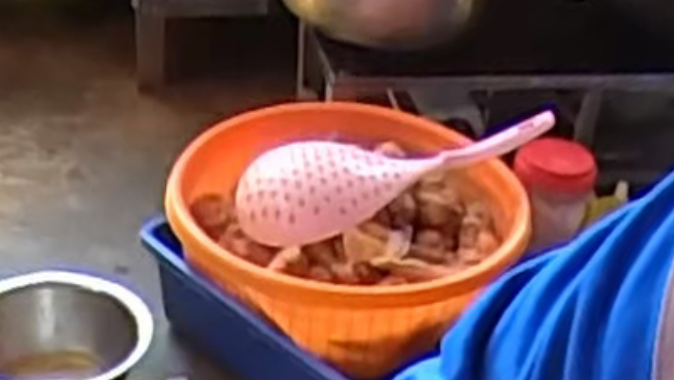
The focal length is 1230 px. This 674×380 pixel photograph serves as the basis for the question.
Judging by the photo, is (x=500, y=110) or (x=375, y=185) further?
(x=500, y=110)

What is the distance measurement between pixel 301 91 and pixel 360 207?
23.62 inches

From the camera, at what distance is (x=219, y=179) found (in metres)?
1.307

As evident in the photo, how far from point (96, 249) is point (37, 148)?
245 mm

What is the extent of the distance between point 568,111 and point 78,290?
0.704 meters

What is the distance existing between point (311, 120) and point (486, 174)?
20.8 centimetres

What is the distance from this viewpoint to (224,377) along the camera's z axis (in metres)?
1.246

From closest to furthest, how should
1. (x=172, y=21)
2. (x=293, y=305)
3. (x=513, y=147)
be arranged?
(x=293, y=305) < (x=513, y=147) < (x=172, y=21)

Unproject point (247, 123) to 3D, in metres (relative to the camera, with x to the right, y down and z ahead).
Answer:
(-0.097, -0.073, 1.346)

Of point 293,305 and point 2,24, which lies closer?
point 293,305

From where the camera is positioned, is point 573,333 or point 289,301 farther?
point 289,301

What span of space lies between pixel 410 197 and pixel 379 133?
140 mm

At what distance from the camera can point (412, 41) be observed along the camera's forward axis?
4.941 feet

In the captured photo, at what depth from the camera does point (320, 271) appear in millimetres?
1194

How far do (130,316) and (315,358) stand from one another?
0.768 ft

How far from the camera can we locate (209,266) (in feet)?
3.824

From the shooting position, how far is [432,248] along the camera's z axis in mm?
1251

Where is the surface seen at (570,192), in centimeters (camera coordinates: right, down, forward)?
(25.1, 0.3, 131.0)

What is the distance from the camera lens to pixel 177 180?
4.197 feet

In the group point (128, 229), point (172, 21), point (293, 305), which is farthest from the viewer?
point (172, 21)

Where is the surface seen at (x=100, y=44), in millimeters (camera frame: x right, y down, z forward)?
(-335, -206, 1755)

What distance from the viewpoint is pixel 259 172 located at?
47.77 inches

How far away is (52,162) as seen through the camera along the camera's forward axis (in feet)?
5.321
